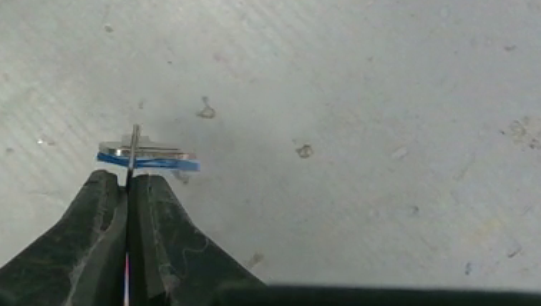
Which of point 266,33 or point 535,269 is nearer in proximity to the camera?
point 266,33

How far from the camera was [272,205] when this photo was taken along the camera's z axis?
0.23 m

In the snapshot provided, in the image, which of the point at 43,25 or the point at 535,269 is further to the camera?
the point at 535,269

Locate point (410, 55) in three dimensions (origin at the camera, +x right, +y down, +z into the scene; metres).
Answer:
(0.047, -0.034, 0.226)

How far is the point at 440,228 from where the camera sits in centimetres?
23.8

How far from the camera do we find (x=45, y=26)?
206 millimetres

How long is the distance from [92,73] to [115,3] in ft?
0.09

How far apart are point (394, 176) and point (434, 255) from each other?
0.03 m

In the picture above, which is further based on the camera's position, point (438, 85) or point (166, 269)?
point (438, 85)

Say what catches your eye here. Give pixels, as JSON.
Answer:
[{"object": "blue key", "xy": [148, 159]}]

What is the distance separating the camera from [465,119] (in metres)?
0.23

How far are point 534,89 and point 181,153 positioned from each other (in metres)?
0.12

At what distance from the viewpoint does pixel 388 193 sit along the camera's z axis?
233 millimetres

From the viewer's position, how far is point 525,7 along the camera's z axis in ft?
0.75

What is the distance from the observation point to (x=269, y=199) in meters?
0.23

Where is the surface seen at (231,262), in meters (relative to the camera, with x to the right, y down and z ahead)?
(-0.006, 0.016, 0.092)

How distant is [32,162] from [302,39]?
10.5 centimetres

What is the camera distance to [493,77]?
9.13 inches
